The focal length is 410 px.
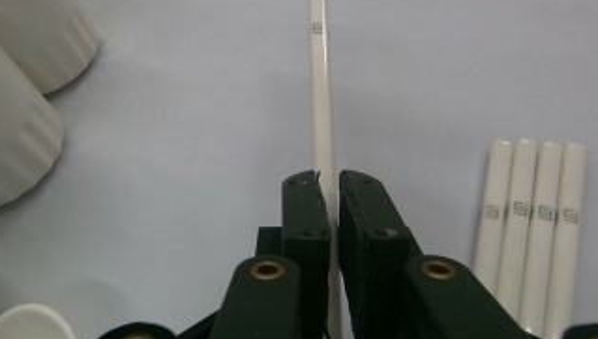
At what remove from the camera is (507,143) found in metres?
0.16

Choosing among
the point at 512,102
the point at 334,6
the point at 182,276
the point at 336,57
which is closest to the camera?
the point at 182,276

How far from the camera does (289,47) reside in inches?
8.22

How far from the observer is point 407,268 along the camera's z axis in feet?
0.24

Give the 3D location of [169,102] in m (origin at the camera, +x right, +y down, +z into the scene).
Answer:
(-0.063, -0.033, 0.198)

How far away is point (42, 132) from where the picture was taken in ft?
0.56

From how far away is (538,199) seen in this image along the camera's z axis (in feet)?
0.47

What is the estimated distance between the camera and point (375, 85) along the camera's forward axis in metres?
0.19

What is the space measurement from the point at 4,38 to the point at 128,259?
112mm

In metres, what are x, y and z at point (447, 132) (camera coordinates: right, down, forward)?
(0.061, -0.015, 0.169)

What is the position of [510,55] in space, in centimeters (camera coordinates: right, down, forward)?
(9.7, -5.2, 18.9)

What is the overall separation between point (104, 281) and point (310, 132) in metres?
0.10

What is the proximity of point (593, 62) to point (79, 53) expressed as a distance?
243mm

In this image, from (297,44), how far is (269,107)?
4.4 cm

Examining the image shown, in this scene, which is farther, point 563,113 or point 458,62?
point 458,62

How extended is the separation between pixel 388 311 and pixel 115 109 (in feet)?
0.57

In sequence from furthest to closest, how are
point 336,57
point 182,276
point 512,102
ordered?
point 336,57 → point 512,102 → point 182,276

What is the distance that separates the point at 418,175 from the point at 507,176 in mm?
31

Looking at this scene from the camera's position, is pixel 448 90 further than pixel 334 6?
No

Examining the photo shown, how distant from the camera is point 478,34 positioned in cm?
19.8

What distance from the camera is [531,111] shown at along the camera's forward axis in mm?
170

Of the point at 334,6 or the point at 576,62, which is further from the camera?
the point at 334,6

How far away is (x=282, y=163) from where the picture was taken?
17.1 centimetres
